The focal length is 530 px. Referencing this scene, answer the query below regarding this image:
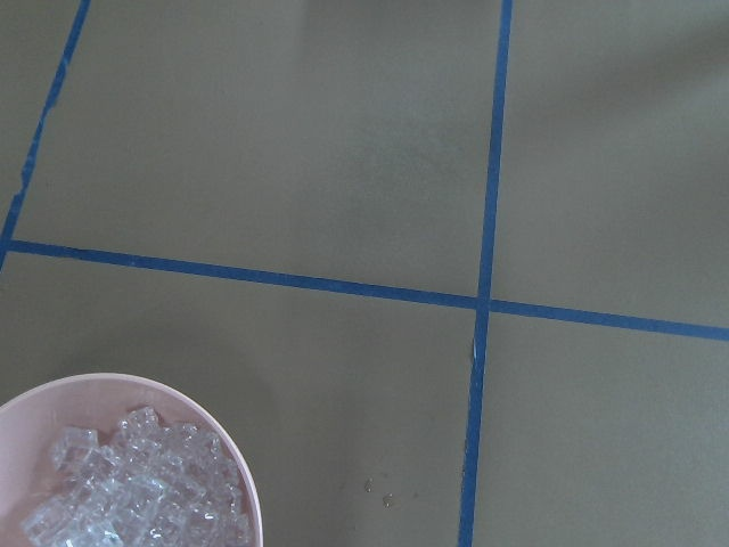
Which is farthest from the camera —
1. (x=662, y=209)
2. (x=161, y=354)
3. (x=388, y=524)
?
(x=662, y=209)

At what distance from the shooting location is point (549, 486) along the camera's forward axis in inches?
15.38

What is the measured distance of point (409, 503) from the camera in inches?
15.28

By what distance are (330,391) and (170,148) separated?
25.6 cm

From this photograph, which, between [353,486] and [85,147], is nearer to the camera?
[353,486]

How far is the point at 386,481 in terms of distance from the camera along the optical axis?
392 millimetres

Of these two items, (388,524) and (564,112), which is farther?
(564,112)

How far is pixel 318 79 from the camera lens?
0.48 metres

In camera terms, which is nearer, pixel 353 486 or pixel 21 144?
pixel 353 486

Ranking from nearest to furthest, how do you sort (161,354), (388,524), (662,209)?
(388,524), (161,354), (662,209)

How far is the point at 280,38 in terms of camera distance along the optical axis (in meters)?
0.50

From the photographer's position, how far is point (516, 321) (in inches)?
16.65

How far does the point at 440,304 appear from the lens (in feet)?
1.40

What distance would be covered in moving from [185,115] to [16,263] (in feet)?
0.62

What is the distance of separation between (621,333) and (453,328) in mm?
133

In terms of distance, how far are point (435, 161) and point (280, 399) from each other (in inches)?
9.42

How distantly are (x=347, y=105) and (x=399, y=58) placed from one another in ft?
0.22

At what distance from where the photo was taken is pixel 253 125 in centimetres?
47.2

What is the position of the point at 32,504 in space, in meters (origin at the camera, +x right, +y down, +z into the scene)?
(-0.229, 0.160, 0.360)

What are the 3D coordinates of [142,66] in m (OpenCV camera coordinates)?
(-0.207, -0.190, 0.488)

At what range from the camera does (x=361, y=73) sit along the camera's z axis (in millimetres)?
485

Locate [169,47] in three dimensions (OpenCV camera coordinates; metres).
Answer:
(-0.185, -0.211, 0.494)

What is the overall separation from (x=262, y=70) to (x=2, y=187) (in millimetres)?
250
